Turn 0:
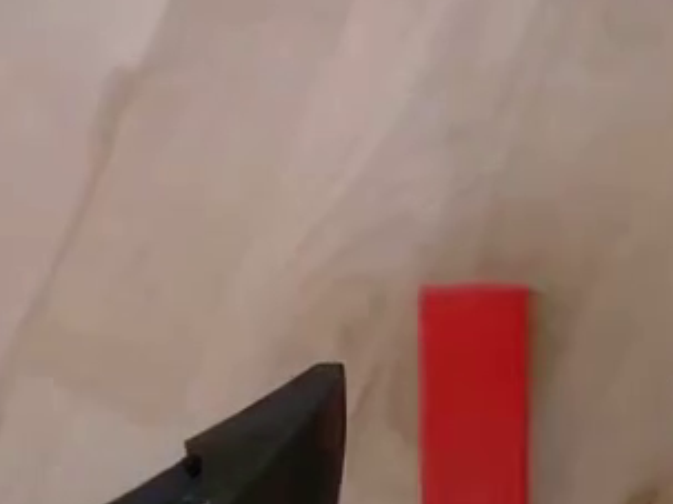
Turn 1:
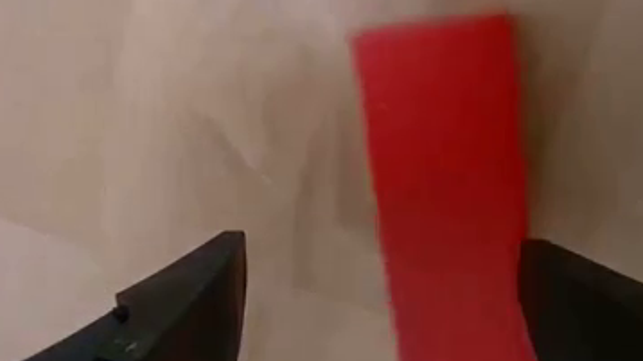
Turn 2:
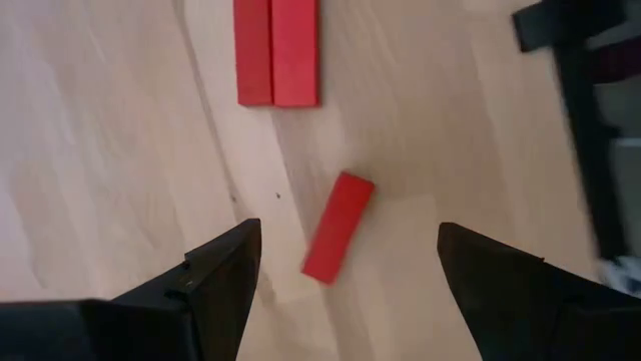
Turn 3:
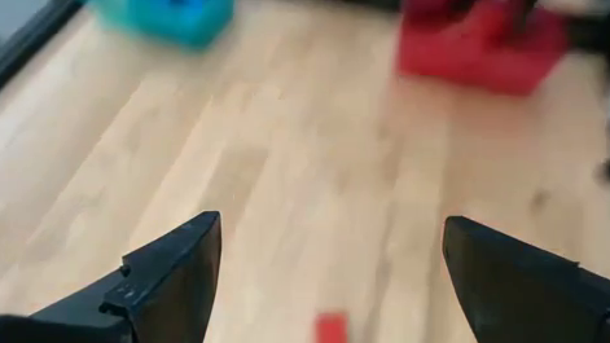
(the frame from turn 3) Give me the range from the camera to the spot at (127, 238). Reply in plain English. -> The photo places the spot at (127, 238) at a depth of 409 mm.
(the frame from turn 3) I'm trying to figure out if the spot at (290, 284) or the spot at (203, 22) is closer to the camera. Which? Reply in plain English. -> Of the spot at (290, 284) and the spot at (203, 22), nearest the camera position is the spot at (290, 284).
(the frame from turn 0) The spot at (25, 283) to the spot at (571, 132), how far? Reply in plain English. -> Taking depth into account, the spot at (25, 283) and the spot at (571, 132) are 166 mm apart.
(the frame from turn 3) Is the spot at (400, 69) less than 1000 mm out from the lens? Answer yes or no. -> Yes
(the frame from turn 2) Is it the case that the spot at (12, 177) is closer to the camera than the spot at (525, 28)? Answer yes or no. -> No
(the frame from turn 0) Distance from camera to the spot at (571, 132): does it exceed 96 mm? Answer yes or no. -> Yes
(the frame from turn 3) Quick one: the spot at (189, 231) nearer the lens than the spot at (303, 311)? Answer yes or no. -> Yes
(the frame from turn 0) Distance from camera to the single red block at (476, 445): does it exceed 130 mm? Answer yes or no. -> Yes
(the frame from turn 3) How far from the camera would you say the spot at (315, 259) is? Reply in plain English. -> From the lens, the spot at (315, 259) is about 402 mm away.
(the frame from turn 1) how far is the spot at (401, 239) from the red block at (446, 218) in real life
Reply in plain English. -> The actual distance between the red block at (446, 218) and the spot at (401, 239) is close to 11 mm.
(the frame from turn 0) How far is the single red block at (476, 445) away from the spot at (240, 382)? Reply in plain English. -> The 3D distance between the single red block at (476, 445) and the spot at (240, 382) comes to 73 mm.
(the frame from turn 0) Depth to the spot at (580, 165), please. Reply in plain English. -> The spot at (580, 165) appears at a camera distance of 199 mm.
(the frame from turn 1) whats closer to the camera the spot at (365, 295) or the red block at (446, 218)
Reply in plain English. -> In the comparison between the spot at (365, 295) and the red block at (446, 218), the closer to the camera is the red block at (446, 218).
